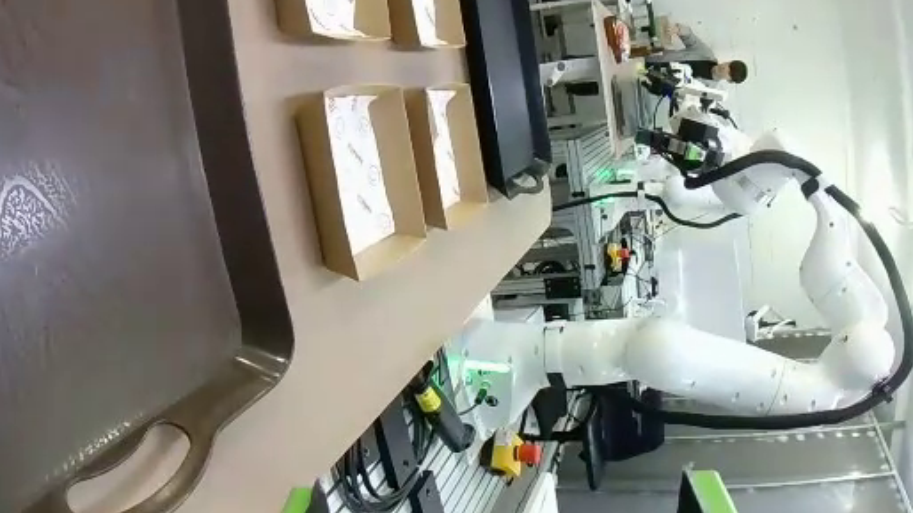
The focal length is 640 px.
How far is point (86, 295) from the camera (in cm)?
27.0
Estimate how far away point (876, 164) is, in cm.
391.7
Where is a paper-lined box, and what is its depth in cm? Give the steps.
Location: (459, 160)
Edges: (436, 87), (460, 225)
Apparent size = sqrt((460 - 436)^2 + (225 - 87)^2) = 140 px
Real size: about 15.2 cm
Distance from the camera = focal length * real size / apparent size = 640 * 15.2 / 140 = 69.5 cm
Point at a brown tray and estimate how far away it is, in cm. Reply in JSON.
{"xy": [109, 306], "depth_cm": 28.3}
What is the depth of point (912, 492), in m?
3.32
